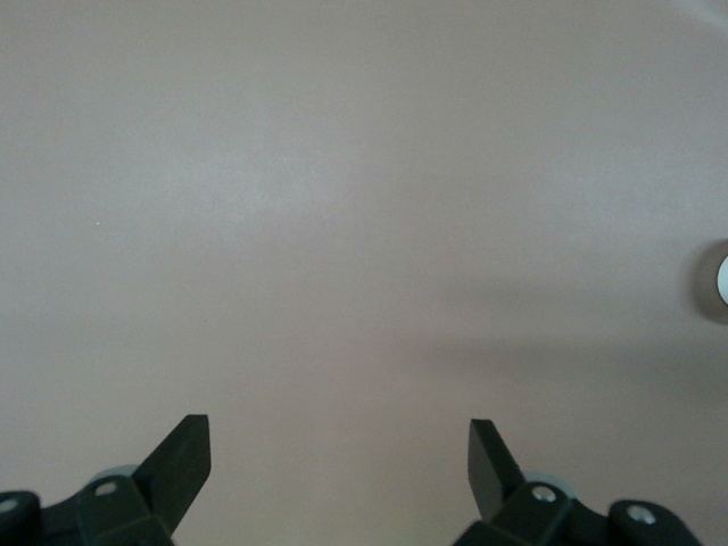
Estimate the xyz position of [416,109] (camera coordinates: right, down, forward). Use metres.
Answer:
(0.067, -0.228, 0.596)

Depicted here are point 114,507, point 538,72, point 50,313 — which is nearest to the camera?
point 114,507

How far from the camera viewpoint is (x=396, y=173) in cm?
60.6

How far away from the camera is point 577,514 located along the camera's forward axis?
0.336 feet

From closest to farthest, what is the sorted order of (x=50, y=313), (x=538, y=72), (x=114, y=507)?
(x=114, y=507) < (x=538, y=72) < (x=50, y=313)

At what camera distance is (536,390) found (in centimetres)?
62.1

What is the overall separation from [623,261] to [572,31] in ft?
1.033

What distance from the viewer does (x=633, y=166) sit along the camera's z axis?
592 millimetres

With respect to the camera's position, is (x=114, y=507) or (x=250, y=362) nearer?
(x=114, y=507)

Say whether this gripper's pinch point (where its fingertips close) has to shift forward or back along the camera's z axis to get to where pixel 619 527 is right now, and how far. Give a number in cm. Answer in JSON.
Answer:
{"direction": "back", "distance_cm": 7.2}

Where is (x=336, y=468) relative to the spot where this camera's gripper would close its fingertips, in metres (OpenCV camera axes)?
(-0.036, 0.217, 0.482)

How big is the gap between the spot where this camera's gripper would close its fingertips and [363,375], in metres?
0.474

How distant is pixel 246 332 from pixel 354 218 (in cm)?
22.5

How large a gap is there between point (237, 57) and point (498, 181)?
0.395m

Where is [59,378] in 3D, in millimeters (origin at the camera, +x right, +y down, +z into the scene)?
(-459, 150, 651)

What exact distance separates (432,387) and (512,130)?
37.2 centimetres

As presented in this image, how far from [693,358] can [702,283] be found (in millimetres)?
105

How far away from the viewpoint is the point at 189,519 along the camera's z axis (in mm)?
666

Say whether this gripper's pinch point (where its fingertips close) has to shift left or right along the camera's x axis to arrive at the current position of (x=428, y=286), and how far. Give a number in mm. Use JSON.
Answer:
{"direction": "right", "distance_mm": 95}

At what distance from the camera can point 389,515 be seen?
64.9 centimetres

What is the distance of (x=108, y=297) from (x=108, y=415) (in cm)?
17.9

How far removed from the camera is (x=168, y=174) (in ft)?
2.024

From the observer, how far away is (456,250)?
2.005 feet

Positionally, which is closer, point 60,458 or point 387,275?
point 387,275

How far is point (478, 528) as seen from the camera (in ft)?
0.286

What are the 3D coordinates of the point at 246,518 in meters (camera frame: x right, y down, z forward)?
(-0.183, 0.363, 0.661)

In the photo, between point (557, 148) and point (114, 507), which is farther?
point (557, 148)
